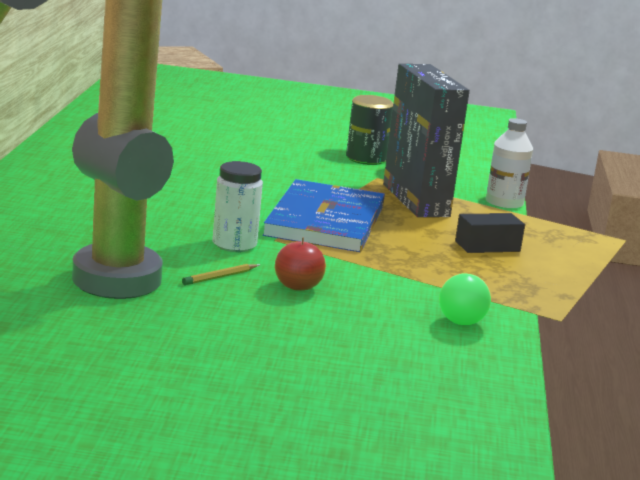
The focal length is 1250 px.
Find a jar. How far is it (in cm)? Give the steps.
Pixel: (237, 206)
Edges: (233, 251), (241, 161)
Apparent span = √((241 − 233)² + (251 − 161)²) = 90 px
Actual span ≈ 12.8 cm
Depth = focal length × actual span / apparent span = 1250 × 12.8 / 90 = 177.8 cm
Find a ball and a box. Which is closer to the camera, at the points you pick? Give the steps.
Ball: pixel (465, 299), depth ≈ 158.0 cm
Box: pixel (489, 232), depth ≈ 185.5 cm
Comparison: 158.0 < 185.5
Closer to the camera: ball
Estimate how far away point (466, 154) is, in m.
2.333
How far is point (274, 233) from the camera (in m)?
1.835
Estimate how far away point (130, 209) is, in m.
1.566
